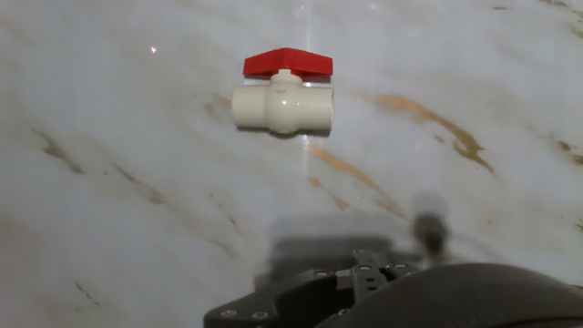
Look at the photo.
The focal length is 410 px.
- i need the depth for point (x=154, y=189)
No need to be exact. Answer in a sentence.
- The distance between the lens and point (x=154, y=189) is 34 centimeters.
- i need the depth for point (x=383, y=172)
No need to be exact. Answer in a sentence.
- The distance between the lens and point (x=383, y=172) is 34 centimeters.
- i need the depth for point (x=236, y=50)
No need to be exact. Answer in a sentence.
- The distance between the lens and point (x=236, y=50) is 34 centimeters.
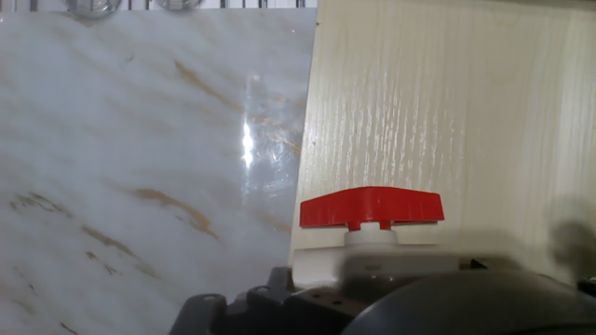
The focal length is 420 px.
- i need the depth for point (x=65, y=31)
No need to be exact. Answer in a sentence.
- The distance between the lens and point (x=65, y=31) is 50 centimeters.
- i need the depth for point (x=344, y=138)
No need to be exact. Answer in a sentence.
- The distance between the lens and point (x=344, y=138) is 23 centimeters.
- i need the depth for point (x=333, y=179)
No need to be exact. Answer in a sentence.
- The distance between the lens and point (x=333, y=179) is 23 centimeters.
